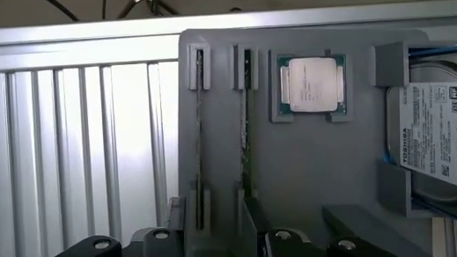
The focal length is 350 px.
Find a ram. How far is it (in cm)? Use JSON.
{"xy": [246, 127], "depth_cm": 27.1}
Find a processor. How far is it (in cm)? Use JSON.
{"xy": [310, 83], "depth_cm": 26.9}
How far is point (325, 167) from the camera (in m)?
0.281
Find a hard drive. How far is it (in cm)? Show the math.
Position in the image: (438, 135)
Edge pixels: (427, 82), (427, 174)
Apparent span = 174 - 82 = 92 px
Physical span ≈ 6.2 cm
Depth = focal length · physical span / apparent span = 350 · 6.2 / 92 = 23.6 cm
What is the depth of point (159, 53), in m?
0.290
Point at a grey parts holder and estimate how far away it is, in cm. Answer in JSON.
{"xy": [301, 162], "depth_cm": 28.1}
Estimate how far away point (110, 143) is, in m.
0.289
